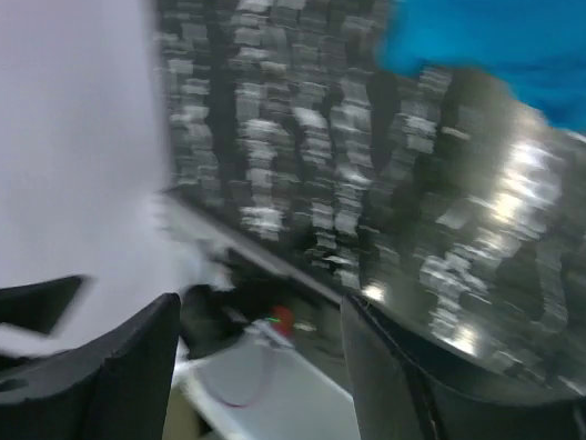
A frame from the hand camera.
- Align with the blue cloth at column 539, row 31: left or right?
- Right
- What distance is the blue cloth from the camera at? [mm]
- 260mm
